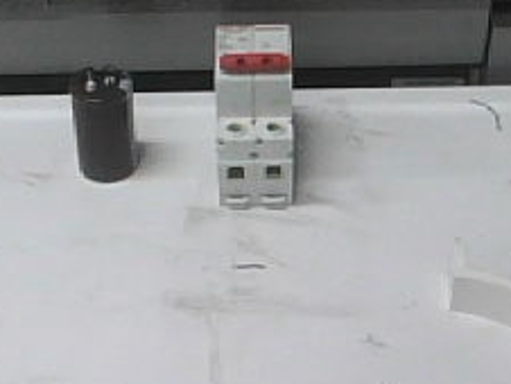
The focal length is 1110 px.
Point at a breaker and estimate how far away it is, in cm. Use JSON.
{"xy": [254, 53], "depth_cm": 50.2}
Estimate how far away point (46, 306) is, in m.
0.484
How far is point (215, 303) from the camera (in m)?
0.481
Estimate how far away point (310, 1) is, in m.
0.559
